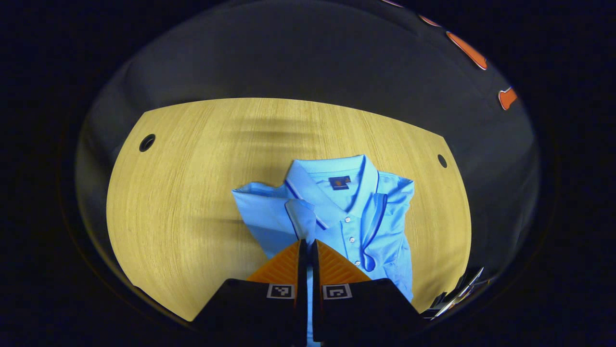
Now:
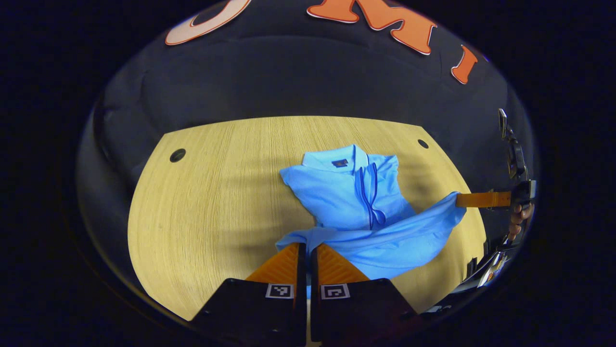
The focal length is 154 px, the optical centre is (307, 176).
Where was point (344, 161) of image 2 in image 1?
[346, 179]
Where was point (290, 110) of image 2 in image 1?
[289, 91]
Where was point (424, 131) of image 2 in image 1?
[446, 144]
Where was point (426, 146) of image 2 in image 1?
[445, 165]
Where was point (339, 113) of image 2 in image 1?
[353, 105]
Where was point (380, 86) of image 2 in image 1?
[415, 83]
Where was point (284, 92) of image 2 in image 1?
[283, 68]
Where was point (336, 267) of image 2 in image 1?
on the gripper
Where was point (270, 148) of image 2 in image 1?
[249, 145]
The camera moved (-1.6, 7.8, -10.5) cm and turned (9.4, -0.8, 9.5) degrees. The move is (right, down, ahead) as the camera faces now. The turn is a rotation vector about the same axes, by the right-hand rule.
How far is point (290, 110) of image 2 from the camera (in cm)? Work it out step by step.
In image 1: (289, 91)
Lens distortion: too large to triangulate
Depth ≈ 46.0 cm
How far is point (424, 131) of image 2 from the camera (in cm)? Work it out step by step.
In image 1: (446, 144)
Lens distortion: too large to triangulate
Depth ≈ 58.1 cm
